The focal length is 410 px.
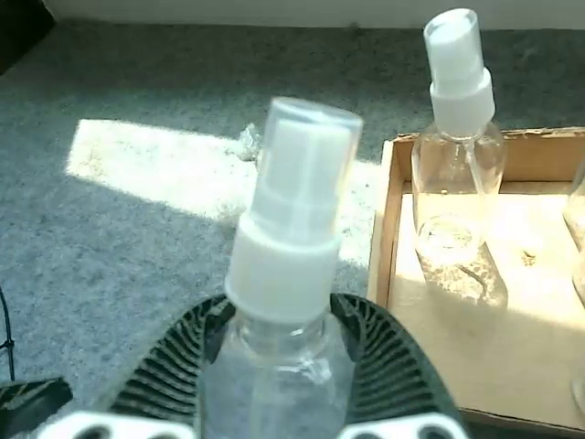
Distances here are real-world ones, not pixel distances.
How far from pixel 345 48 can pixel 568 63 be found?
0.183 m

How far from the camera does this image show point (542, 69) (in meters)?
0.311

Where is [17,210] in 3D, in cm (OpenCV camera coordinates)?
(-26.5, -0.9, 38.3)

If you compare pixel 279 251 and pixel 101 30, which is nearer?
pixel 279 251

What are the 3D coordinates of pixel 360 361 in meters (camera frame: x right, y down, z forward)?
(0.013, 0.032, 0.095)

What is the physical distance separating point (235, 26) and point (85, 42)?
0.225m

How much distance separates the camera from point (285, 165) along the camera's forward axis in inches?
3.40

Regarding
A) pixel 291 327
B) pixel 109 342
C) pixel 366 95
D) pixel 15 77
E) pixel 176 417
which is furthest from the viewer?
pixel 15 77

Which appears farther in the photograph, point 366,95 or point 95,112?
point 95,112

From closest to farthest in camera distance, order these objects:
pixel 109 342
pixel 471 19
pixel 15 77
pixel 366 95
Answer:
pixel 471 19 → pixel 109 342 → pixel 366 95 → pixel 15 77

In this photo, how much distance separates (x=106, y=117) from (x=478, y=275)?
1.273ft

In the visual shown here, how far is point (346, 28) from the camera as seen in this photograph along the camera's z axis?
406mm

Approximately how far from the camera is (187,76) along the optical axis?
1.424 feet

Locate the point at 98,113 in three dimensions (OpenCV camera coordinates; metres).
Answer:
(-0.218, -0.113, 0.440)

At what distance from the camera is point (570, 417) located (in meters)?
0.189

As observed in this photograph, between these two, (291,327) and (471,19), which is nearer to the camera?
(291,327)

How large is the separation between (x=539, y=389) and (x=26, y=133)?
0.524 m

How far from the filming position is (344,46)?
1.285ft

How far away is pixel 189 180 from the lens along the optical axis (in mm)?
345

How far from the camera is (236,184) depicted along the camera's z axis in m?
0.329

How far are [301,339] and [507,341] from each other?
0.160 m

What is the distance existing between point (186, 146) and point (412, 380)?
328mm

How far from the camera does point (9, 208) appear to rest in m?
0.389
